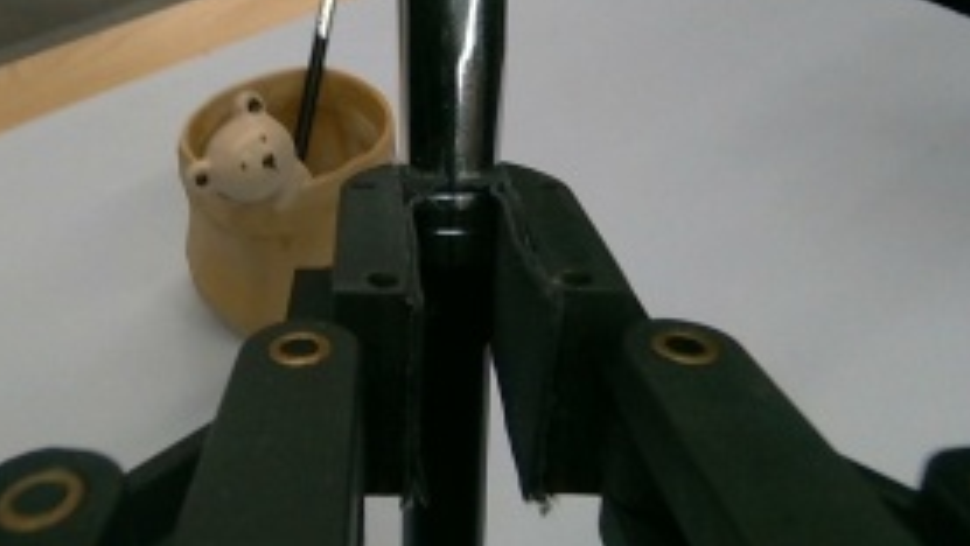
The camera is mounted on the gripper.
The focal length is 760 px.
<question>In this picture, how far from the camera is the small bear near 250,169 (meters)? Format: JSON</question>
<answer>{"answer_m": 0.228}</answer>
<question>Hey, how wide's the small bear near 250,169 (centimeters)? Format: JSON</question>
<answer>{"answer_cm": 3.1}</answer>
